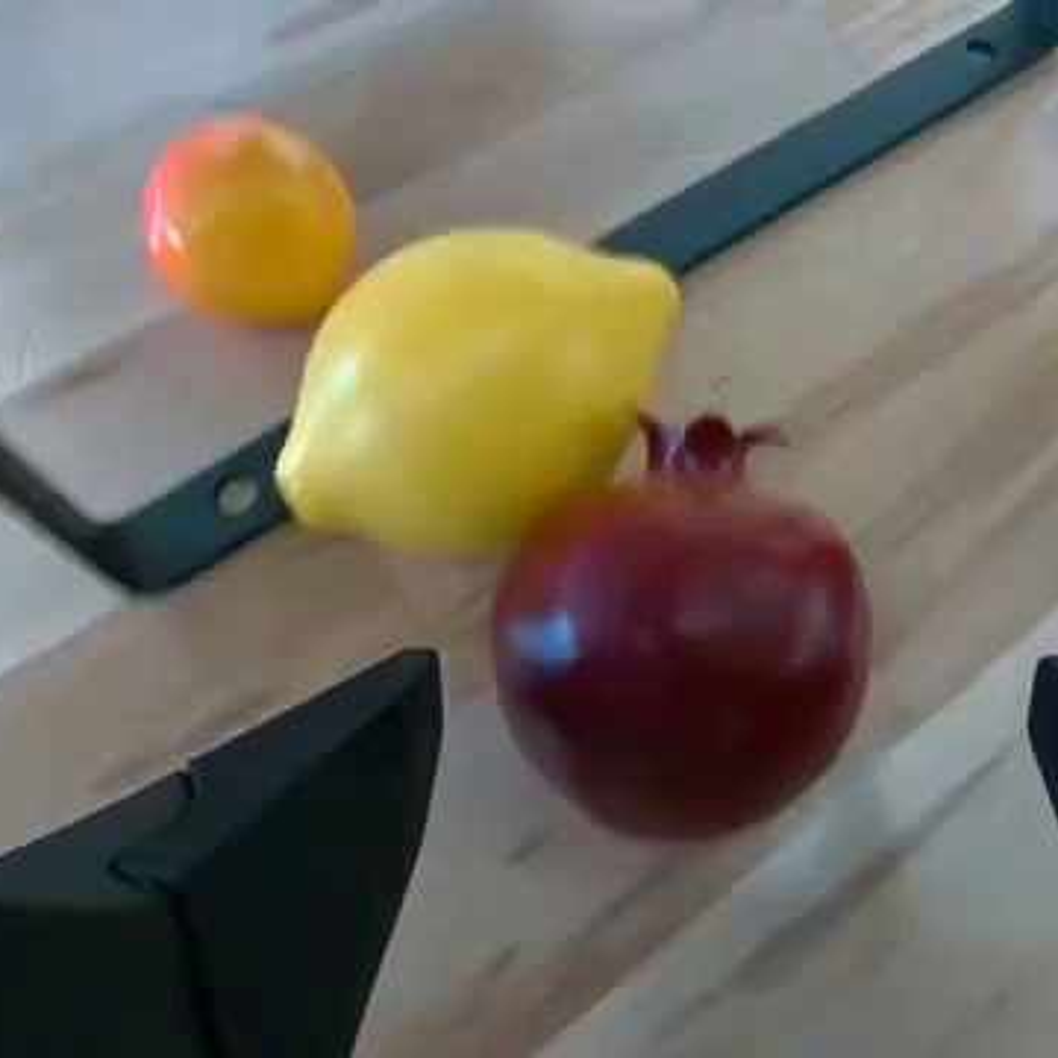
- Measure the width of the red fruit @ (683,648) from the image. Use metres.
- ~0.046 m
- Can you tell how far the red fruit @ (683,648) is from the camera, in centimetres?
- ~10.8 cm
